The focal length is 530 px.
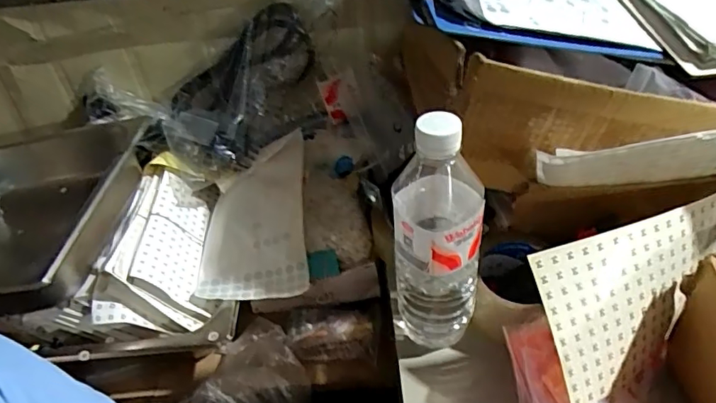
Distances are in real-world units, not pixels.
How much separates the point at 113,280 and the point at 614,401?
1.527ft

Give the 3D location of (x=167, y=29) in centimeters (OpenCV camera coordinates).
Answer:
(-24.9, -22.5, 69.6)

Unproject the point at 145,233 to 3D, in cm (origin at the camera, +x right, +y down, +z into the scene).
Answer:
(-23.0, 3.4, 57.6)

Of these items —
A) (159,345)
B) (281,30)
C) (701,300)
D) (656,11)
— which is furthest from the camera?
(281,30)

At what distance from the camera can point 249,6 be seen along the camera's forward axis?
0.656 metres

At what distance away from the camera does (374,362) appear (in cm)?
55.5

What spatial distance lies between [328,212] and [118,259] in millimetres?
223

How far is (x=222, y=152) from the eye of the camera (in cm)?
62.7

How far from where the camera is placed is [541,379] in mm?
407

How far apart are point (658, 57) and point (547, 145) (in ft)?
0.387

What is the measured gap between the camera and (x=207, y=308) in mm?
565

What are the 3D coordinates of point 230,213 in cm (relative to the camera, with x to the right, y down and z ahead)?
(-15.2, 1.4, 63.3)

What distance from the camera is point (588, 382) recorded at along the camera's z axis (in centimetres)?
40.1

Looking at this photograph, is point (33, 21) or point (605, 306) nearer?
point (605, 306)

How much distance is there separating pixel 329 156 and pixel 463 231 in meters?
0.298

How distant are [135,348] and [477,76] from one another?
0.417m

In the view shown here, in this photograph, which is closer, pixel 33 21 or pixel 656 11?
pixel 656 11

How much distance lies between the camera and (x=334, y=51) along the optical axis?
2.180 feet

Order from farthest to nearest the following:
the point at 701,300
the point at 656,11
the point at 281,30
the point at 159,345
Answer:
the point at 281,30 → the point at 159,345 → the point at 656,11 → the point at 701,300

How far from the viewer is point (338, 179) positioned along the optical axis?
633 mm

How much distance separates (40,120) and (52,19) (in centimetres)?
15.2

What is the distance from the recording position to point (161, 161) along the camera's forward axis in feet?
2.134

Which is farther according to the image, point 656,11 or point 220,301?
point 220,301
